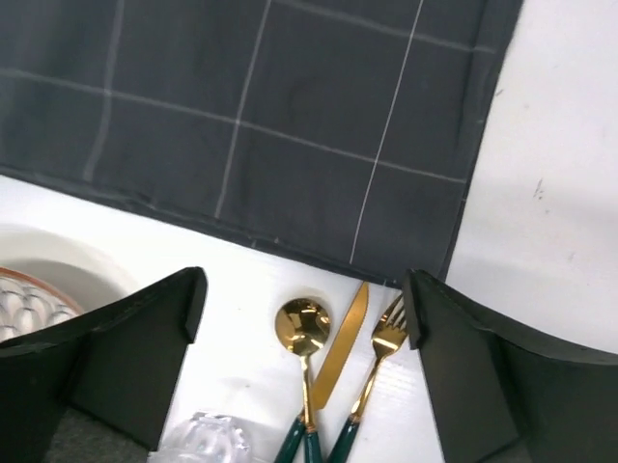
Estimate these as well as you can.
Of the surface at (278, 422) and the surface at (441, 74), the one nearer the lens is the surface at (441, 74).
The z-distance from the camera to the surface at (583, 34) is 25.1cm.
The range from the camera to the surface at (170, 63) is 25.6cm.
distance from the surface at (170, 63) to the surface at (278, 422) is roughly 27.5cm
The camera sees the surface at (244, 433) at a depth of 29.5cm.
